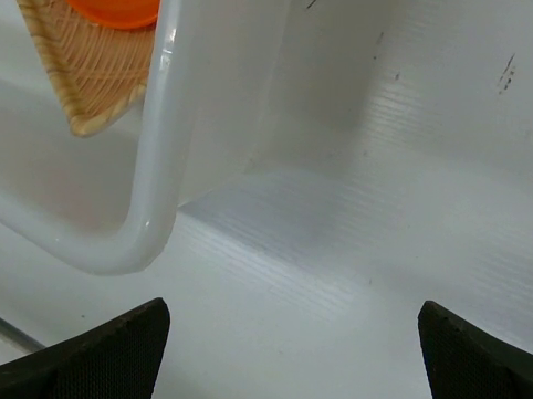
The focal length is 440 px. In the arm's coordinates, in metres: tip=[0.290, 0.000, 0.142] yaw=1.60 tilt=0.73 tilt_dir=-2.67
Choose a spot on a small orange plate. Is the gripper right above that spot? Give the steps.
Small orange plate: at (124, 10)
Spot straight below the gripper: (379, 239)
Error right in the image ≈ -0.163 m
Error up in the image ≈ 0.141 m
Image right, in the arm's axes = (cos(yaw), sin(yaw)) = (cos(1.60), sin(1.60)) = (-0.029, 1.000)
Image up, in the arm's axes = (-sin(yaw), cos(yaw)) = (-1.000, -0.029)
Move = error right * image right + error up * image up = -0.163 * (-0.029, 1.000) + 0.141 * (-1.000, -0.029) = (-0.136, -0.167) m
Goal = tip + move = (0.290, 0.000) + (-0.136, -0.167) = (0.154, -0.167) m
Length of the move = sqrt((-0.136)^2 + (-0.167)^2) = 0.215 m
Lined up (within 0.02 m)? 0.215 >= 0.02, so no
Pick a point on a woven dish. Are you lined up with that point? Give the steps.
Woven dish: at (96, 65)
Spot straight below the gripper: (379, 239)
Error right in the image ≈ -0.179 m
Error up in the image ≈ 0.107 m
Image right, in the arm's axes = (cos(yaw), sin(yaw)) = (cos(1.60), sin(1.60)) = (-0.029, 1.000)
Image up, in the arm's axes = (-sin(yaw), cos(yaw)) = (-1.000, -0.029)
Move = error right * image right + error up * image up = -0.179 * (-0.029, 1.000) + 0.107 * (-1.000, -0.029) = (-0.102, -0.182) m
Goal = tip + move = (0.290, 0.000) + (-0.102, -0.182) = (0.188, -0.182) m
Length of the move = sqrt((-0.102)^2 + (-0.182)^2) = 0.209 m
Lined up (within 0.02 m)? 0.209 >= 0.02, so no
